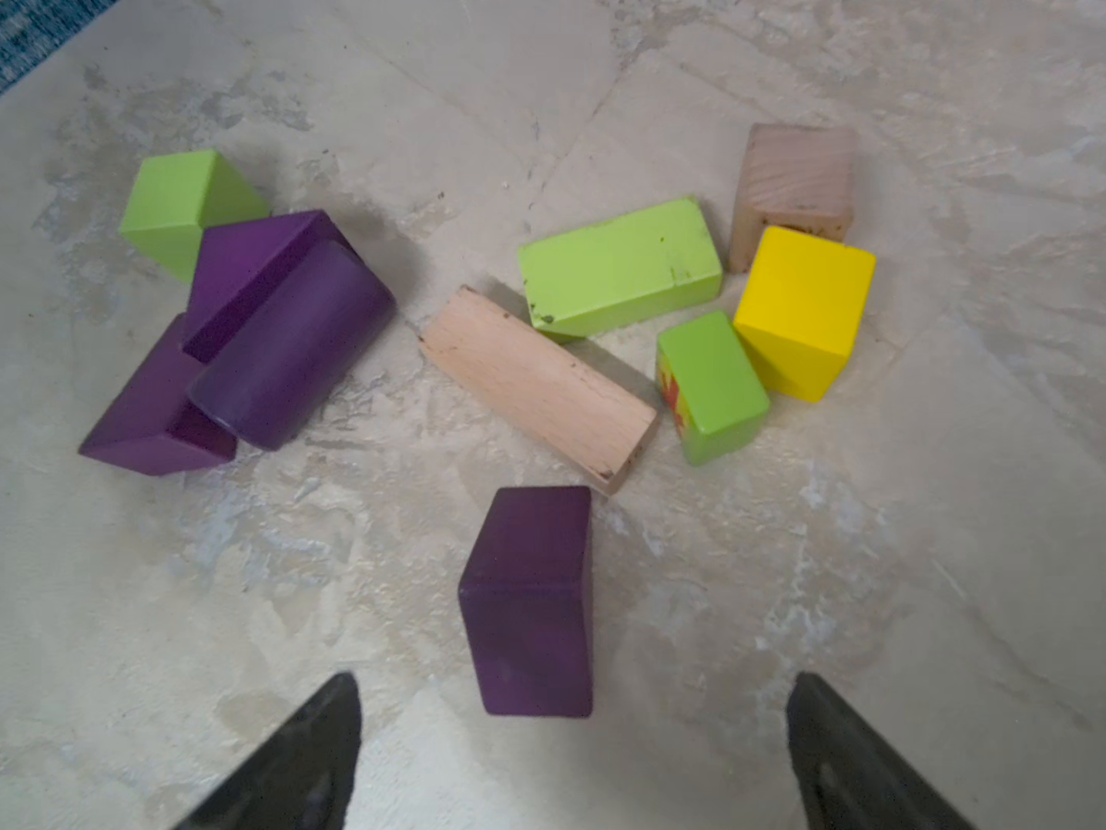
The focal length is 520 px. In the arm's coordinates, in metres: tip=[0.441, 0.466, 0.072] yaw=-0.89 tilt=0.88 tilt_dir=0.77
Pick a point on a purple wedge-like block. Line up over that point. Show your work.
Purple wedge-like block: pixel (524, 581)
Where the gripper would land: (596, 700)
Offset right in the picture ≈ -0.014 m
Offset up in the picture ≈ 0.024 m
Picture right, in the arm's axes = (cos(yaw), sin(yaw)) = (cos(-0.89), sin(-0.89)) = (0.629, -0.777)
Picture up, in the arm's axes = (-sin(yaw), cos(yaw)) = (0.777, 0.629)
Move = offset right × picture right + offset up × picture up = -0.014 × (0.629, -0.777) + 0.024 × (0.777, 0.629) = (0.010, 0.026) m
Target = tip + move = (0.441, 0.466) + (0.010, 0.026) = (0.451, 0.492) m
Distance to move = √(0.010² + 0.026²) = 0.028 m
Lined up already (within 0.02 m)? 0.028 ≥ 0.02, so no
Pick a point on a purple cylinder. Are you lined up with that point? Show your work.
Purple cylinder: pixel (299, 343)
Where the gripper would land: (596, 700)
Offset right in the picture ≈ -0.085 m
Offset up in the picture ≈ 0.088 m
Picture right, in the arm's axes = (cos(yaw), sin(yaw)) = (cos(-0.89), sin(-0.89)) = (0.629, -0.777)
Picture up, in the arm's axes = (-sin(yaw), cos(yaw)) = (0.777, 0.629)
Move = offset right × picture right + offset up × picture up = -0.085 × (0.629, -0.777) + 0.088 × (0.777, 0.629) = (0.015, 0.121) m
Target = tip + move = (0.441, 0.466) + (0.015, 0.121) = (0.456, 0.587) m
Distance to move = √(0.015² + 0.121²) = 0.122 m
Lined up (within 0.02 m)? 0.122 ≥ 0.02, so no
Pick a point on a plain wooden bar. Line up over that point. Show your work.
Plain wooden bar: pixel (545, 391)
Where the gripper would land: (596, 700)
Offset right in the picture ≈ -0.012 m
Offset up in the picture ≈ 0.076 m
Picture right, in the arm's axes = (cos(yaw), sin(yaw)) = (cos(-0.89), sin(-0.89)) = (0.629, -0.777)
Picture up, in the arm's axes = (-sin(yaw), cos(yaw)) = (0.777, 0.629)
Move = offset right × picture right + offset up × picture up = -0.012 × (0.629, -0.777) + 0.076 × (0.777, 0.629) = (0.052, 0.057) m
Target = tip + move = (0.441, 0.466) + (0.052, 0.057) = (0.493, 0.523) m
Distance to move = √(0.052² + 0.057²) = 0.077 m
Lined up already (within 0.02 m)? 0.077 ≥ 0.02, so no
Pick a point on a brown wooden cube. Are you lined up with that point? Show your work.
Brown wooden cube: pixel (796, 160)
Where the gripper would land: (596, 700)
Offset right in the picture ≈ 0.062 m
Offset up in the picture ≈ 0.130 m
Picture right, in the arm's axes = (cos(yaw), sin(yaw)) = (cos(-0.89), sin(-0.89)) = (0.629, -0.777)
Picture up, in the arm's axes = (-sin(yaw), cos(yaw)) = (0.777, 0.629)
Move = offset right × picture right + offset up × picture up = 0.062 × (0.629, -0.777) + 0.130 × (0.777, 0.629) = (0.140, 0.034) m
Target = tip + move = (0.441, 0.466) + (0.140, 0.034) = (0.581, 0.500) m
Distance to move = √(0.140² + 0.034²) = 0.144 m
Lined up (within 0.02 m)? 0.144 ≥ 0.02, so no
